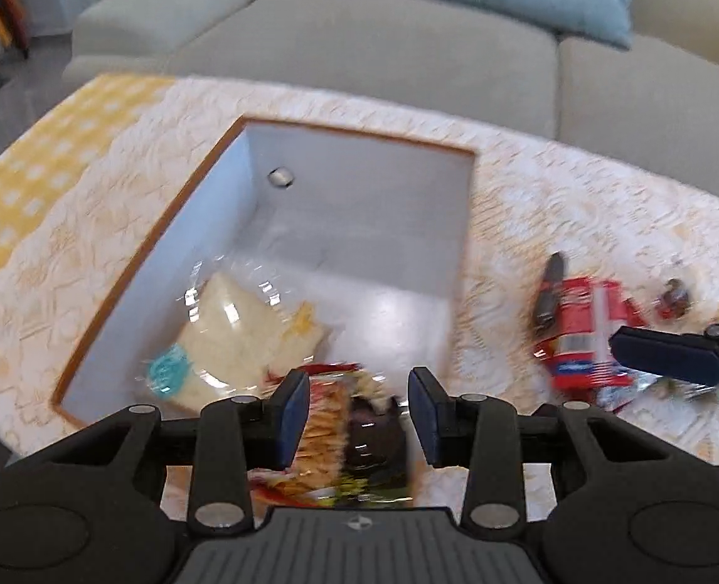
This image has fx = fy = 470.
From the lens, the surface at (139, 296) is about 11.6 in away.
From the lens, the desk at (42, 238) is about 17.8 in away.
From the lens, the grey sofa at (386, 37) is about 28.7 in away.
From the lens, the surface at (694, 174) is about 21.2 in away.
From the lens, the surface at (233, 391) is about 12.0 in away.
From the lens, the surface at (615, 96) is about 25.1 in away.
